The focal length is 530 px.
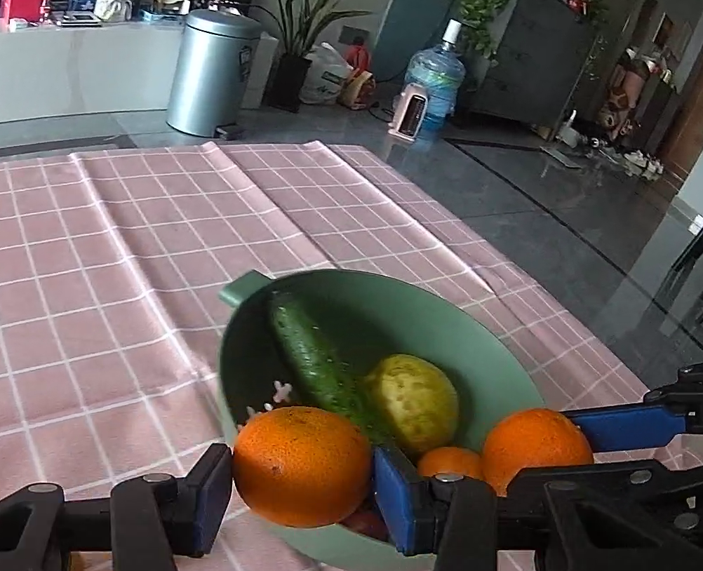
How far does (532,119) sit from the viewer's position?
3.26m

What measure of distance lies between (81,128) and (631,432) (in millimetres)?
1670

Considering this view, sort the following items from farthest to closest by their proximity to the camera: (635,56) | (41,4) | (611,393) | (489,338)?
(635,56) → (41,4) → (611,393) → (489,338)

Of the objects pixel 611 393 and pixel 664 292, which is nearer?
pixel 611 393

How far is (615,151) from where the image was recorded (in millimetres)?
4515

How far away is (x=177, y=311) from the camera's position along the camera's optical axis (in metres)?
0.37

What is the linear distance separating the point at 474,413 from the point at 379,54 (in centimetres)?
252.5

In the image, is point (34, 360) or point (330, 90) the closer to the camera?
point (34, 360)

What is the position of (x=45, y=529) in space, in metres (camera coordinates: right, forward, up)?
(-0.051, 0.070, -0.040)

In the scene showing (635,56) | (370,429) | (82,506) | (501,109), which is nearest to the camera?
(82,506)

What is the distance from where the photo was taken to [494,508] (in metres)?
0.09

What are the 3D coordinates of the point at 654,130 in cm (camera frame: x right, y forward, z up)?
(325.2, 476.7, 170.6)

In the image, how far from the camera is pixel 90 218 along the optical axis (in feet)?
1.39

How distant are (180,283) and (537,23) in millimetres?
2965

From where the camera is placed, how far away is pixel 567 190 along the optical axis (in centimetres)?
272.7

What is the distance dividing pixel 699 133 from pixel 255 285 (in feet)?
19.51

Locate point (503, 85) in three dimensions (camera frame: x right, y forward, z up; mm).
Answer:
(895, 2817, 1170)

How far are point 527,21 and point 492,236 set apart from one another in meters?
1.64

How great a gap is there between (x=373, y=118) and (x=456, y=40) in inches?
24.88

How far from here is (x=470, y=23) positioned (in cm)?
250.1

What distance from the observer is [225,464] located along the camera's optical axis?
131 millimetres

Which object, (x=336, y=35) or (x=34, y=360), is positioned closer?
(x=34, y=360)

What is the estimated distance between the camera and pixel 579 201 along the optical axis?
2619 millimetres
